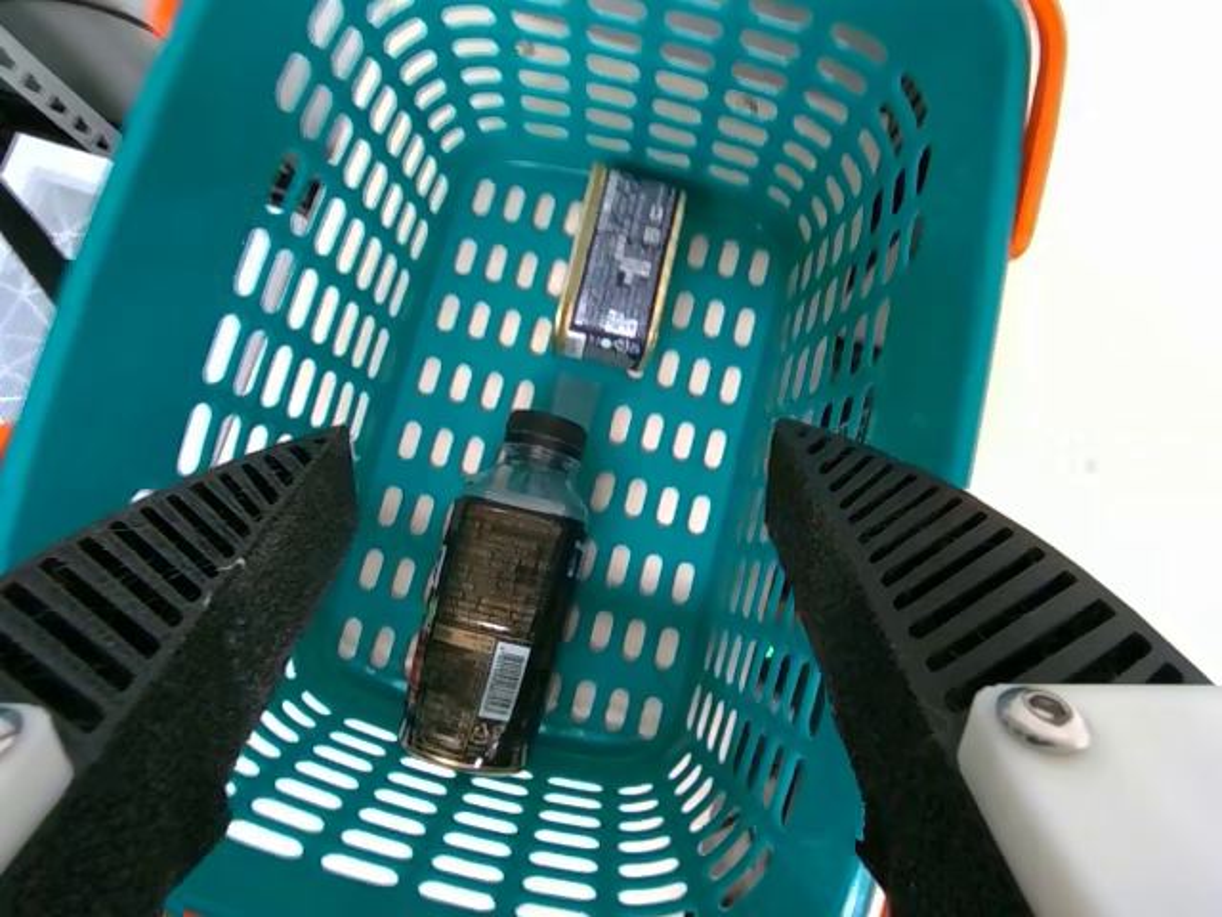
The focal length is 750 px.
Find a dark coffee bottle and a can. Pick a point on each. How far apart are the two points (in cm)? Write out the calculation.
Dark coffee bottle: at (491, 612), depth ≈ 33.1 cm
Can: at (623, 266), depth ≈ 37.7 cm
Gap in the image plane ≈ 17.5 cm
Depth gap = 37.7 - 33.1 = 4.6 cm
Straight-line distance = sqrt(gap in the image plane^2 + depth gap^2) = sqrt(17.5^2 + 4.6^2) = 18.1 cm
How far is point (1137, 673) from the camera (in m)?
0.08
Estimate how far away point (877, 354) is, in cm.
27.3
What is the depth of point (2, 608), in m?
0.08
